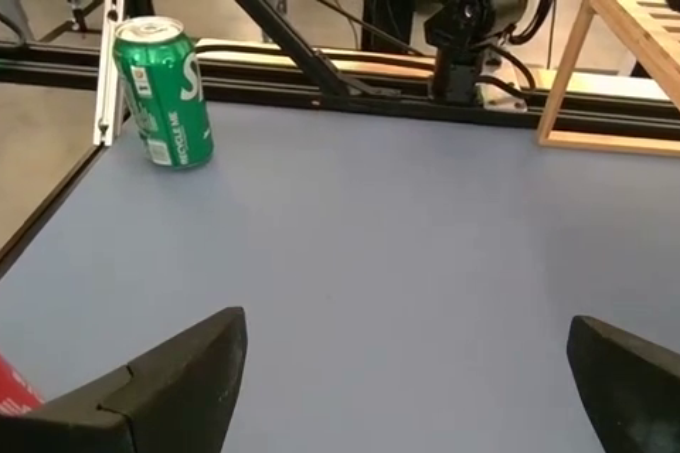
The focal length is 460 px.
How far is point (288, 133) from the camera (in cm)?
50.5
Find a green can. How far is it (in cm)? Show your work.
Location: (155, 47)
Edges: (126, 101), (200, 83)
Size in pixels = sqrt((200 - 126)^2 + (101 - 83)^2) = 76 px
Physical size: about 6.4 cm
Distance from the camera = focal length * physical size / size in pixels = 460 * 6.4 / 76 = 38.7 cm
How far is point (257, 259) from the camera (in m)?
0.372
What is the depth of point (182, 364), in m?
0.075
